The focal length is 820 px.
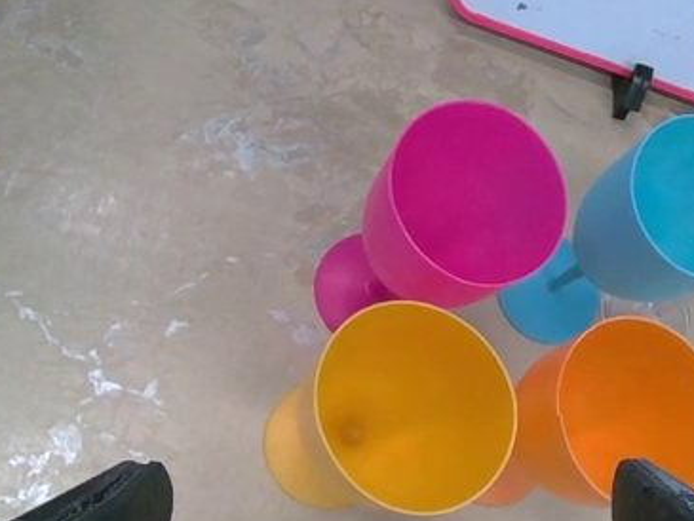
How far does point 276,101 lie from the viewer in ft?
1.715

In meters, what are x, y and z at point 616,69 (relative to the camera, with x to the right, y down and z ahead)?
(0.188, -0.132, 0.563)

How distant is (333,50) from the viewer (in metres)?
0.542

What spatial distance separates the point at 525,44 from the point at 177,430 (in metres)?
0.353

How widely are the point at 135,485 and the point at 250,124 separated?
40.2 cm

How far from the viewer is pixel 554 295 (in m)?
0.523

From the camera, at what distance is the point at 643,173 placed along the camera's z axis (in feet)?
1.425

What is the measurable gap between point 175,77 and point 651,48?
1.029 feet

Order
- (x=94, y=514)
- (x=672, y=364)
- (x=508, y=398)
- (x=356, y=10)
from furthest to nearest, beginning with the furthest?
1. (x=356, y=10)
2. (x=672, y=364)
3. (x=508, y=398)
4. (x=94, y=514)

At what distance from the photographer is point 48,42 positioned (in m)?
0.500

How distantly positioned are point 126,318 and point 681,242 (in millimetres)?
308

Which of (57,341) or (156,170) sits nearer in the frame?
(57,341)

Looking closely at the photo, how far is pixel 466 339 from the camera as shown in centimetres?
33.2

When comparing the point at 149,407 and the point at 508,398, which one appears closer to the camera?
the point at 508,398

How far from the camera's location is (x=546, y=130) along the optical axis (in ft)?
1.852

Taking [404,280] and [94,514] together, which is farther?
[404,280]

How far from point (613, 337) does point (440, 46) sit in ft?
0.913

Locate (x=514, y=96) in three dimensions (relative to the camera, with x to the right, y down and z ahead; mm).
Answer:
(116, -112, 566)

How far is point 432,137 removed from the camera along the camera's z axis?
374 mm

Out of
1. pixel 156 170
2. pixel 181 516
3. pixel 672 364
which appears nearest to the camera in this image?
pixel 672 364

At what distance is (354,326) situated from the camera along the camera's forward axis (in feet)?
1.059

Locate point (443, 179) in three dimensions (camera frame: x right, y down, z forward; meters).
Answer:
(0.048, -0.039, 0.403)

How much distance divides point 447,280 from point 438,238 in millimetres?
102
